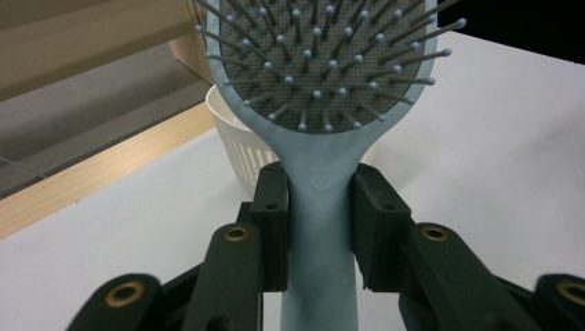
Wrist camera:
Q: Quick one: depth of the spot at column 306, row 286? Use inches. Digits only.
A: 3.6
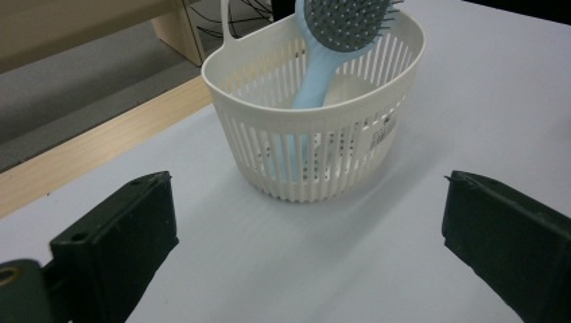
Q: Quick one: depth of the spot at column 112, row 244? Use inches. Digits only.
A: 2.5
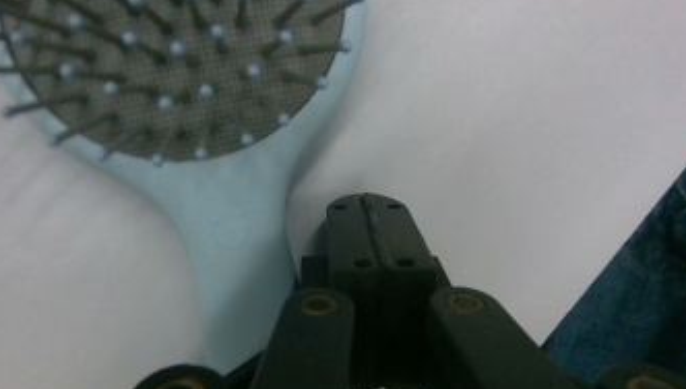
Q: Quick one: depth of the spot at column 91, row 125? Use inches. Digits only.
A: 3.0
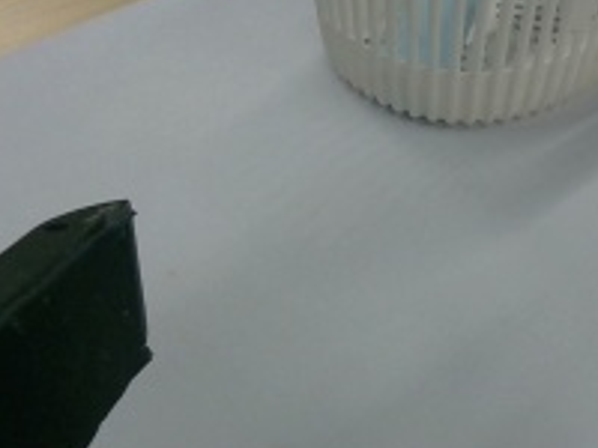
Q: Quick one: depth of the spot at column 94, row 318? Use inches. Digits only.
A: 3.4
